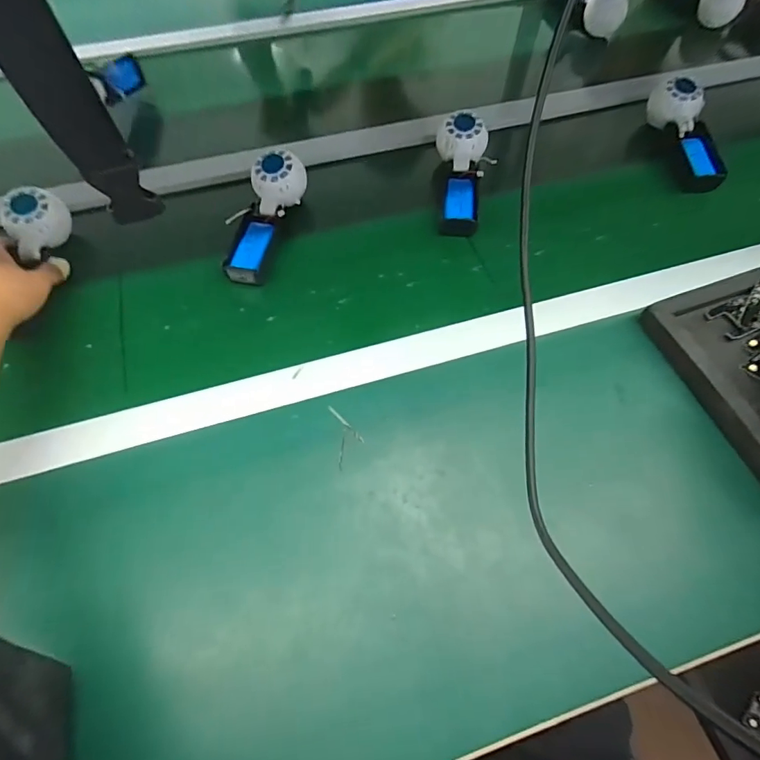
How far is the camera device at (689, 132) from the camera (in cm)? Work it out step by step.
Endpoints: (667, 79), (700, 193)
Physical size: about 15.7 cm
Apparent size = sqrt((700 - 667)^2 + (193 - 79)^2) = 119 px
Focal length: about 460 px
Distance from the camera = focal length * physical size / apparent size = 460 * 15.7 / 119 = 60.7 cm
